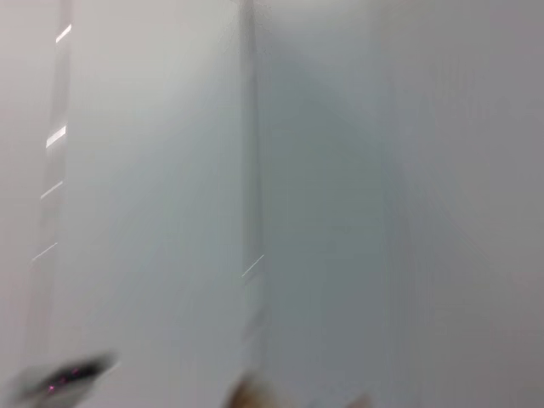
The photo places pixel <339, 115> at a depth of 731 mm.
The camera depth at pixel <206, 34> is 850 mm.
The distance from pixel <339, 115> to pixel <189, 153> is 249 mm.
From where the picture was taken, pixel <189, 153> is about 821 mm away.
